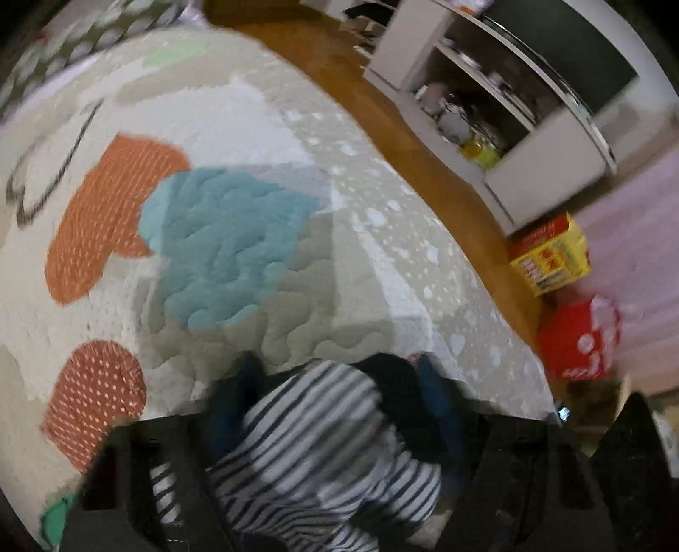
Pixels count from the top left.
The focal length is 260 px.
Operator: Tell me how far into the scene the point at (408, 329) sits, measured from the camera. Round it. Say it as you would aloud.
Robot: fourteen centimetres
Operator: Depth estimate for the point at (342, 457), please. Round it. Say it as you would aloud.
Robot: eight centimetres
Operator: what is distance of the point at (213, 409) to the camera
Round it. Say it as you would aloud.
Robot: seven centimetres
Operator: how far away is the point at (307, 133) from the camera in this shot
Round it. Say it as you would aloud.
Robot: sixteen centimetres
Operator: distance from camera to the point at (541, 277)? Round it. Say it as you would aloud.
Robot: ninety-five centimetres
